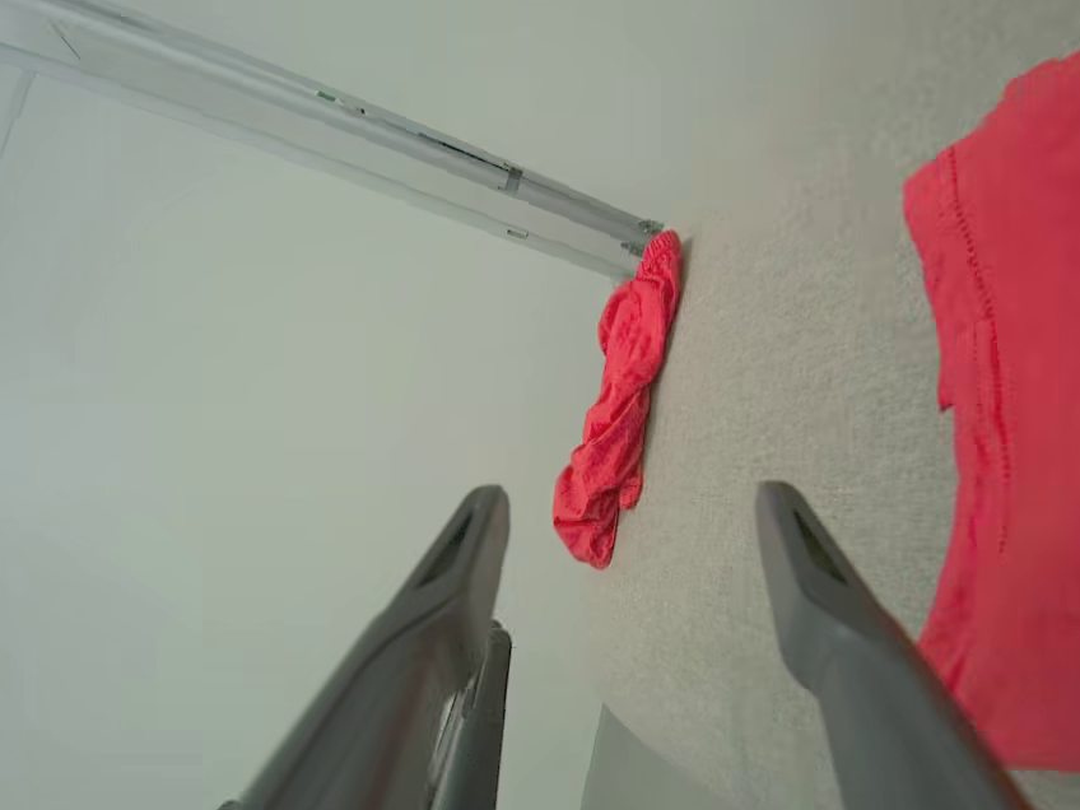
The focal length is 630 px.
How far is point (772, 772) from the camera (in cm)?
28.0
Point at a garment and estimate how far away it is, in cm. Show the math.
Position in the image: (595, 490)
Edge pixels: (579, 559), (667, 230)
Size in the image = sqrt((667 - 579)^2 + (559 - 230)^2) = 341 px
Real size: about 27.7 cm
Distance from the camera = focal length * real size / size in the image = 630 * 27.7 / 341 = 51.2 cm
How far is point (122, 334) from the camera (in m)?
0.95
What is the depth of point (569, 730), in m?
1.04
